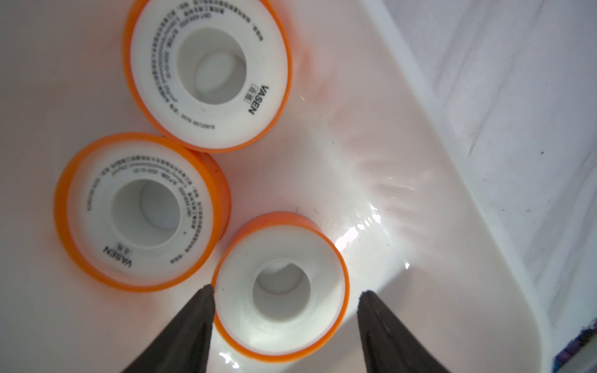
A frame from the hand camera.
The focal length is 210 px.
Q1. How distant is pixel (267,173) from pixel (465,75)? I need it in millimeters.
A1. 142 millimeters

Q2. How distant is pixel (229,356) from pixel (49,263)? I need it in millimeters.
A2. 119 millimeters

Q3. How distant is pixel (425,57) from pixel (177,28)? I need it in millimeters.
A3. 141 millimeters

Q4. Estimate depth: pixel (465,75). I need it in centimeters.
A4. 13.6 centimeters

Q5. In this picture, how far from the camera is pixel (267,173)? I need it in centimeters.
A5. 12.6 centimeters

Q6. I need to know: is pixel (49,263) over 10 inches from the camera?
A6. No

